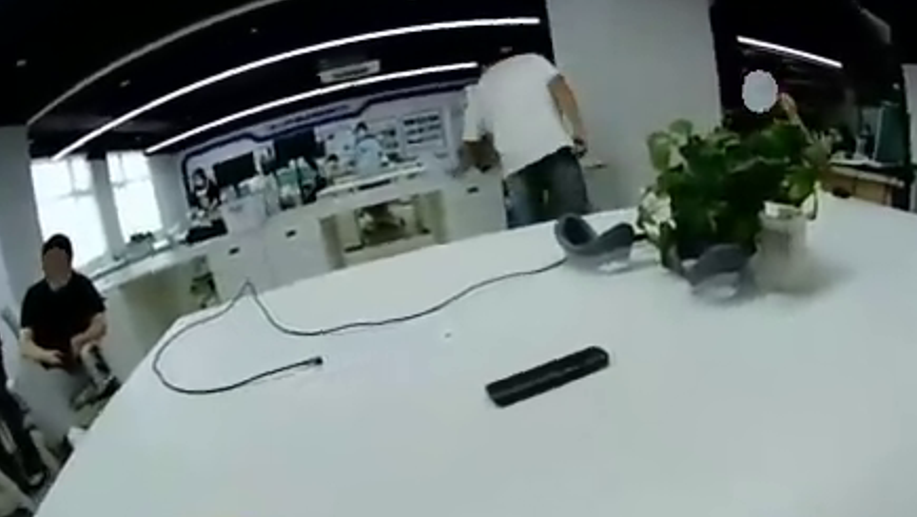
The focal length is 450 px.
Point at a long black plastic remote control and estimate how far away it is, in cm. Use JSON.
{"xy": [561, 372], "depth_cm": 50.3}
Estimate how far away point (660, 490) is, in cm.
32.9
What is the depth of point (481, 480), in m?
0.372
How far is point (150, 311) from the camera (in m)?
2.312
